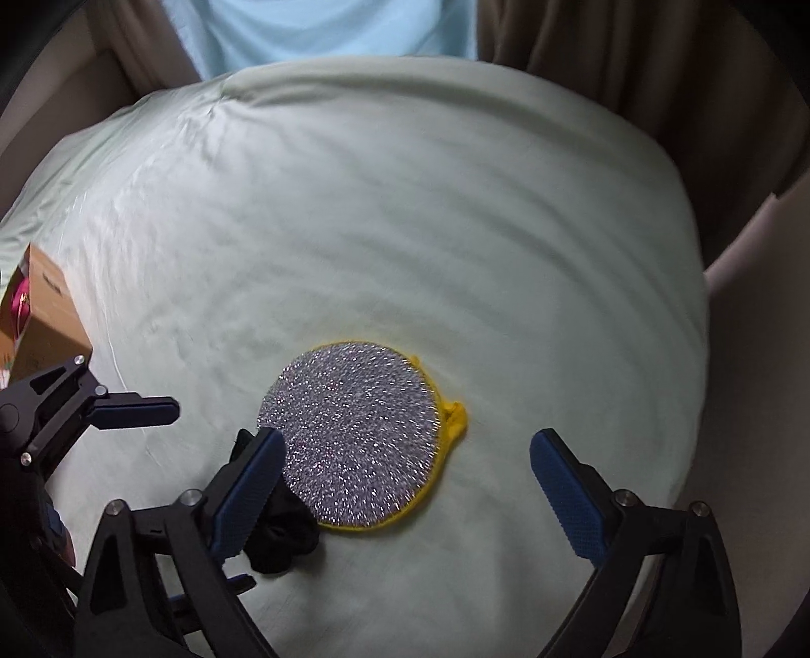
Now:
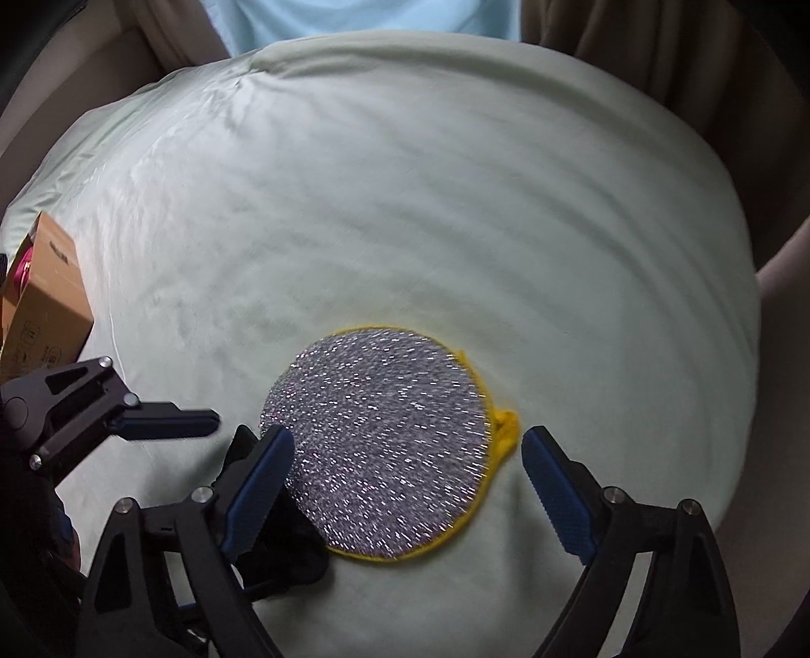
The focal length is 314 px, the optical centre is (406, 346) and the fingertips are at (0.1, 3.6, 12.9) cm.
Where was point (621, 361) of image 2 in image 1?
[559, 356]
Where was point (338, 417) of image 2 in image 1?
[320, 415]
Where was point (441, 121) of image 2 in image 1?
[399, 148]
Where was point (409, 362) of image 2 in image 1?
[373, 368]
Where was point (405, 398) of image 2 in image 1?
[370, 396]
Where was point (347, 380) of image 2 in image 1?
[324, 386]
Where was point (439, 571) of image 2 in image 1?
[411, 539]
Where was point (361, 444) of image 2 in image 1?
[339, 435]
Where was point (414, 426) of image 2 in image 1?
[379, 418]
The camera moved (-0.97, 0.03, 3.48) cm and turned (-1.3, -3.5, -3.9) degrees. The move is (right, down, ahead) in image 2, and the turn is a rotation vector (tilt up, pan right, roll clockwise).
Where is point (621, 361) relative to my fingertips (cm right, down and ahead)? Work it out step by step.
Same point in image 1: (559, 356)
Lens distortion: too large to triangulate
Depth by eye ~ 13.9 cm
Right of the camera ~ 11.6 cm
Down from the camera ~ 0.8 cm
Offset = (right, down, depth) - fingertips = (11.6, 0.8, 13.9) - (0.1, 3.6, 12.9) = (11.5, -2.8, 1.0) cm
Between the fingers? no
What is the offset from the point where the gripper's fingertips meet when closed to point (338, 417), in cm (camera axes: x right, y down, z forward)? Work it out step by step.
Same point in image 1: (320, 415)
Lens distortion: too large to triangulate
Depth by eye ~ 12.7 cm
Right of the camera = (x - centre x) * depth / focal length = (338 - 406) * 12.7 / 314 = -2.8 cm
Down from the camera = (y - centre y) * depth / focal length = (417 - 346) * 12.7 / 314 = 2.9 cm
Offset = (right, down, depth) - fingertips = (-2.8, 2.9, 12.7) - (0.1, 3.6, 12.9) = (-2.9, -0.7, -0.2) cm
Between the fingers? maybe
